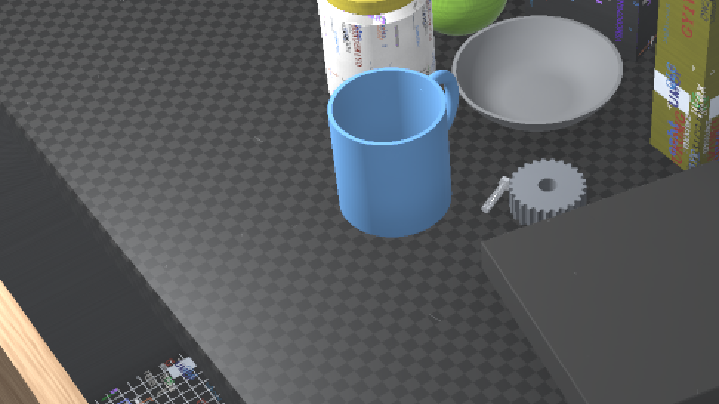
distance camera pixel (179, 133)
roughly 117.1 cm
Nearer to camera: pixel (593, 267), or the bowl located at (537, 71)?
pixel (593, 267)
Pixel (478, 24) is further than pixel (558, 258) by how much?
roughly 18.9 cm
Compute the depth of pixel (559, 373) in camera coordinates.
roughly 95.4 cm
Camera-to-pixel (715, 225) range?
roughly 101.8 cm
